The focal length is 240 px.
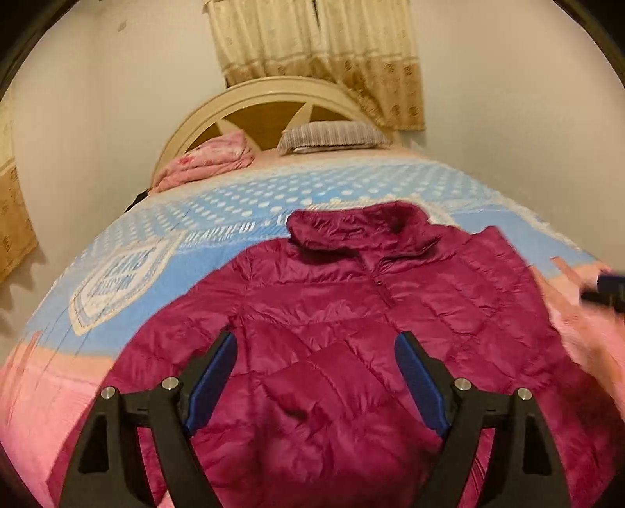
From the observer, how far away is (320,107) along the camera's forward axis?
1280 millimetres

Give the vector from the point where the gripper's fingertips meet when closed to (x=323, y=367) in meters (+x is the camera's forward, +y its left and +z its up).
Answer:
(0.049, -0.008, -0.043)

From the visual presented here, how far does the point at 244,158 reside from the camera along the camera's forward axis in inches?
43.95

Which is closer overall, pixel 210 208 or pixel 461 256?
pixel 461 256

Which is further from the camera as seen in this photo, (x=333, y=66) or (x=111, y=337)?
(x=333, y=66)

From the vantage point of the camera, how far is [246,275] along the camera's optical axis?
0.932 ft

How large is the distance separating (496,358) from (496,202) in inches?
21.85

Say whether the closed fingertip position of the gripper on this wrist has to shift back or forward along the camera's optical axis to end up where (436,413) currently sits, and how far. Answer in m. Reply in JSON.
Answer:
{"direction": "back", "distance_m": 0.071}

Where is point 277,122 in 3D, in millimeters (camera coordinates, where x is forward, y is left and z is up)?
(1319, 230, 929)

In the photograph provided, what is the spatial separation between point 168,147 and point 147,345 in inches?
64.99

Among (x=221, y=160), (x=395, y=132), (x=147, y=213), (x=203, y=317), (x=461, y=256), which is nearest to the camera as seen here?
(x=203, y=317)

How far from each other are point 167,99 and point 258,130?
2.454 ft

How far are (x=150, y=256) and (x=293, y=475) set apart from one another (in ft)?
1.620

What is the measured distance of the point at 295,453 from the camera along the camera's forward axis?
12.0 cm

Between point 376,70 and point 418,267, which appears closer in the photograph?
point 418,267

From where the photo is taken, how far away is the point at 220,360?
86 millimetres

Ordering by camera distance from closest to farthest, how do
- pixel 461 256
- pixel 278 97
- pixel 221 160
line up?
pixel 461 256
pixel 221 160
pixel 278 97

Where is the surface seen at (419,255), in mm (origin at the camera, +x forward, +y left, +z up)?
(282, -133, 17)

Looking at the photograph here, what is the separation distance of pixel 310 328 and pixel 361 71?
5.479 ft

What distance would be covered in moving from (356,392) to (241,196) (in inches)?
25.23

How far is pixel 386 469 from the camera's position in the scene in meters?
0.105

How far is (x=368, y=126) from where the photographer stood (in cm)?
117.9

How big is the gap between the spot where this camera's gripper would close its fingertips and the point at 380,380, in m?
0.080

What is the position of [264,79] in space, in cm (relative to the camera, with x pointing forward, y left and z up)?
(114.2, 30.7, 118.7)

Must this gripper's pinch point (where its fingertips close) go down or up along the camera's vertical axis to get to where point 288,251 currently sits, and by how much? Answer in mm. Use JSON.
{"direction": "up", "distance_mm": 57}

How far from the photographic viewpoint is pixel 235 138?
48.96 inches

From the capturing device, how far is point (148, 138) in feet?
4.080
